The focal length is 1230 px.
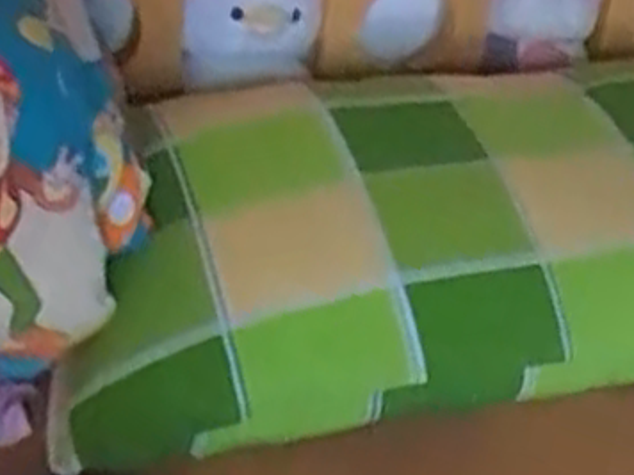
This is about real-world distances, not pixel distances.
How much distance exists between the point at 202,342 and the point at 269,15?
395 millimetres

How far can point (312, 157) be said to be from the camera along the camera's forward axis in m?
0.954

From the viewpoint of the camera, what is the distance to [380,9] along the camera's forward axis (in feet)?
4.341

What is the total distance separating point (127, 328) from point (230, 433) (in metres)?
0.102

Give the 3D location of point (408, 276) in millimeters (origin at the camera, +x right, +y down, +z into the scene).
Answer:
(65, 28, 874)

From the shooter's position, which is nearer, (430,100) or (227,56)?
(430,100)

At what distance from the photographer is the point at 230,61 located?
44.36 inches

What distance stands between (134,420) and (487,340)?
9.90 inches

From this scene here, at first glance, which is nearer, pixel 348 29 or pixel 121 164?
pixel 121 164

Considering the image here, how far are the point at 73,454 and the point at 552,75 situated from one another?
55.4cm

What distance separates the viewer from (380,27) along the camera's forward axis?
1349 millimetres

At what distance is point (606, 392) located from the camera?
961 mm

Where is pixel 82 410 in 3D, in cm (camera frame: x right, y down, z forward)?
(-14.9, 11.1, 81.9)

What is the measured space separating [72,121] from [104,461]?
23.3cm

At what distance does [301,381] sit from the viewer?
83.2 cm

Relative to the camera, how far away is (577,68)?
1240mm

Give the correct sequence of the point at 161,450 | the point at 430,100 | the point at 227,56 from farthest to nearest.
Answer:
the point at 227,56
the point at 430,100
the point at 161,450

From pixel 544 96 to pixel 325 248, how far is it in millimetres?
283

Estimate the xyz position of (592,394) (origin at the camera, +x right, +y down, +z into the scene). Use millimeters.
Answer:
(214, 123, 947)

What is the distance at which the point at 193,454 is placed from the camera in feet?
2.642

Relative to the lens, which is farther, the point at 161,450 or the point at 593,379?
the point at 593,379

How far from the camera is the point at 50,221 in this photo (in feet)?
2.676

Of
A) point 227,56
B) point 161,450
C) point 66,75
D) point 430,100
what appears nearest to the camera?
point 161,450
